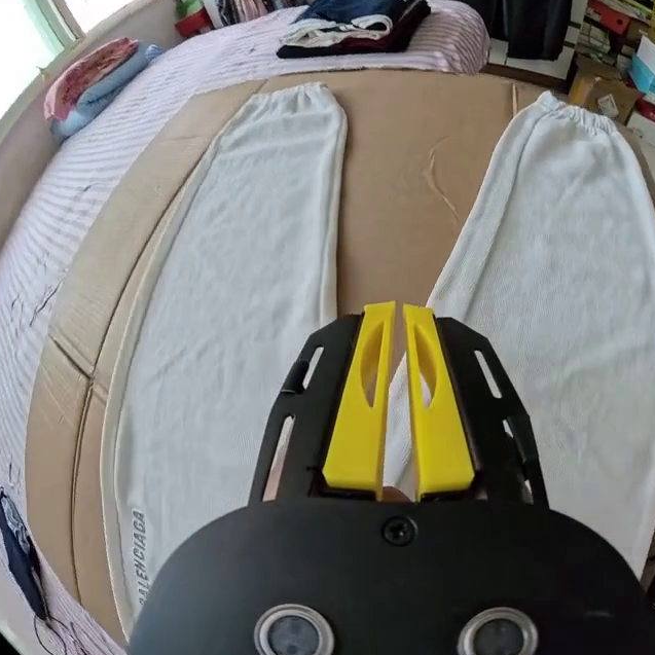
distance to the surface at (599, 106) minus distance to the surface at (289, 340): 0.565 m
far object the surface at (607, 128) vs the surface at (434, 557): the surface at (607, 128)
the surface at (321, 67)/the surface at (397, 475) farther from lens: the surface at (321, 67)
the surface at (238, 105) camera depth: 0.569 m
real distance the surface at (397, 475) to the surface at (238, 105): 0.801 m
